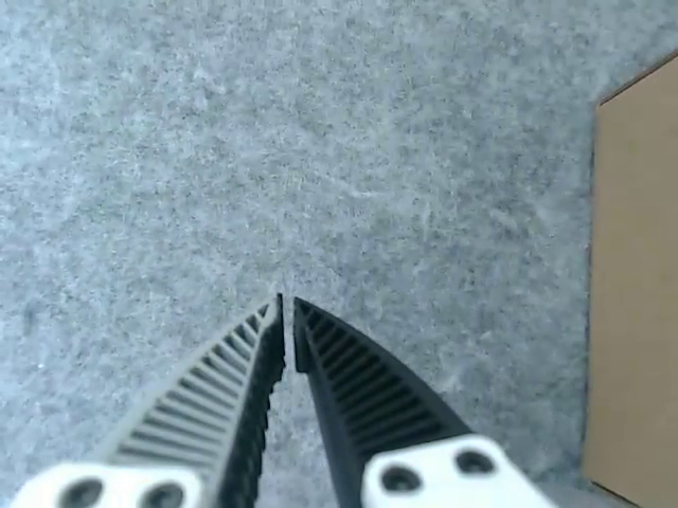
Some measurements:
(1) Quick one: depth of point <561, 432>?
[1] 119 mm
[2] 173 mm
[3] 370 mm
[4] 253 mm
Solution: 2
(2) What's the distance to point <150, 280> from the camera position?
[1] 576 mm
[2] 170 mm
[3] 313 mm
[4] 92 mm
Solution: 2
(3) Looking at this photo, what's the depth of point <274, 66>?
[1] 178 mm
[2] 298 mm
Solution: 1
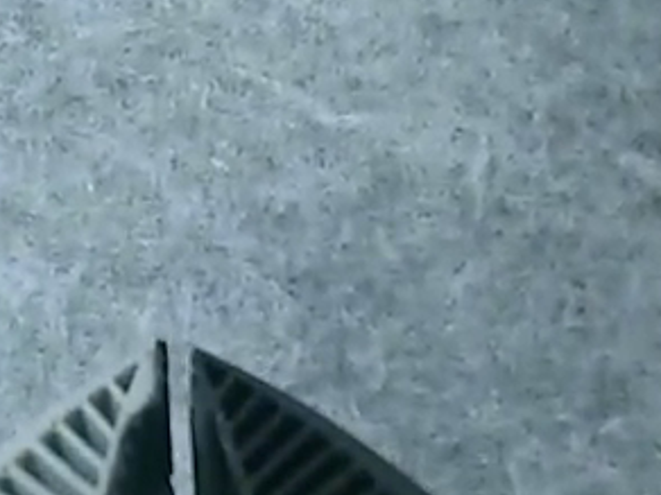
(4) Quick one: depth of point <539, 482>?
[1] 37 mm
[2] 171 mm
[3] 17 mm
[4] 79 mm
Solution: 2
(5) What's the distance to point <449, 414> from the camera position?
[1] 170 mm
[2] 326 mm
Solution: 1
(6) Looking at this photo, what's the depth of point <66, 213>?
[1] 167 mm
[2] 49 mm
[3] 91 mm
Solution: 1
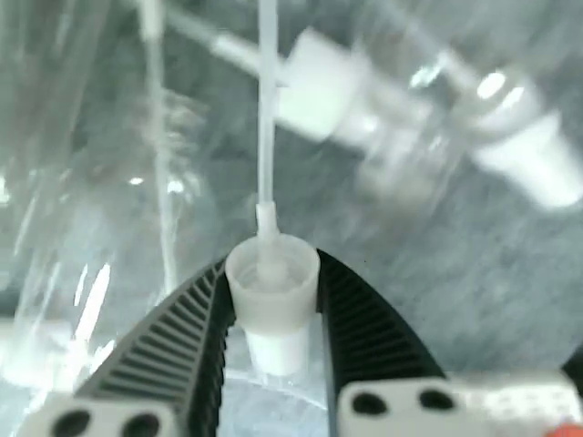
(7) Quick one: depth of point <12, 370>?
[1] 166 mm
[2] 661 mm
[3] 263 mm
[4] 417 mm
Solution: 1
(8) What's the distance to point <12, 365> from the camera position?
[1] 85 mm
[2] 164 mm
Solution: 2
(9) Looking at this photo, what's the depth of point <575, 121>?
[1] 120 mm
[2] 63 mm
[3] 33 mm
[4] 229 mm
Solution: 1
